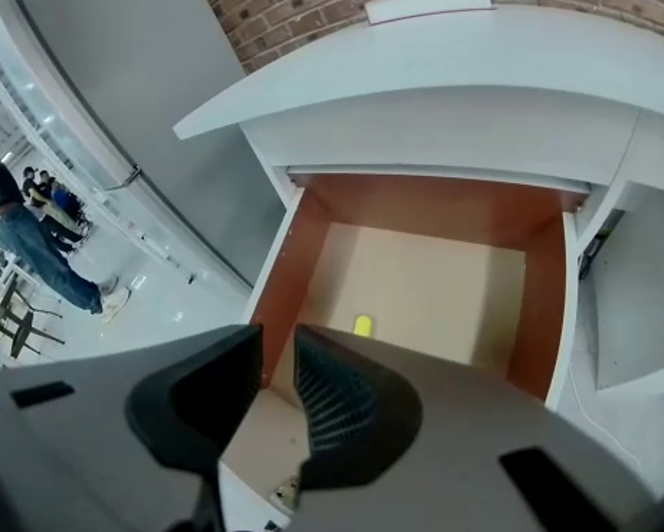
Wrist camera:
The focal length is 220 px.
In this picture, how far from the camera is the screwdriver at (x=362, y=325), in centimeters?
Roughly 28.2 cm from the viewpoint.
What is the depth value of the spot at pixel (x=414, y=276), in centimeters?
I'd say 28.7 cm.
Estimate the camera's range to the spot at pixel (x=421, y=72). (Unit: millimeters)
Approximately 62 mm.
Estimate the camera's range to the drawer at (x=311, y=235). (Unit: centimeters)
Maybe 30.4 cm.
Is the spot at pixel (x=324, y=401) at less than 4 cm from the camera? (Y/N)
N
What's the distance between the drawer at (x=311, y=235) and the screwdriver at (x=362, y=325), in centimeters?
About 13.5 cm.
